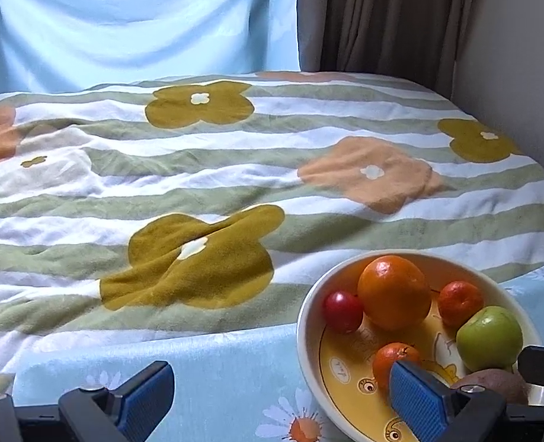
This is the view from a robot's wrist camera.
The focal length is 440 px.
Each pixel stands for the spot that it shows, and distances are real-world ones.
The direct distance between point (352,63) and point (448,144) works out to 22.9 in.
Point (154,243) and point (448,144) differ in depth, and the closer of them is point (154,243).
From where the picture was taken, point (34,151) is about 35.2 in away.
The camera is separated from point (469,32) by 51.1 in.
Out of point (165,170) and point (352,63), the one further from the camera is point (352,63).
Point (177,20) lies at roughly 53.5 in from the camera.
